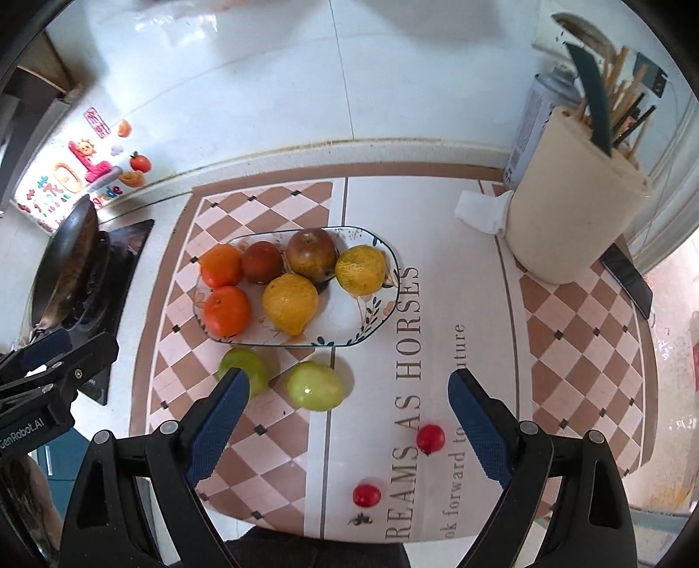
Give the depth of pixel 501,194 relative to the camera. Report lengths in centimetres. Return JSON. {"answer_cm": 37.2}
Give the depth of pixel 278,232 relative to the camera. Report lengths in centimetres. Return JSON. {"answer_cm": 35.4}
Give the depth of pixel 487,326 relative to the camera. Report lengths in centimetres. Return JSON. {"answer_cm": 29.9}
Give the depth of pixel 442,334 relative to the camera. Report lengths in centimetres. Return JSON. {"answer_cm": 30.3}
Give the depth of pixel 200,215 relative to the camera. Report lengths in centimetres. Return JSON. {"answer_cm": 43.7}
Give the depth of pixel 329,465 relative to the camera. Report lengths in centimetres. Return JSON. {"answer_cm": 26.1}
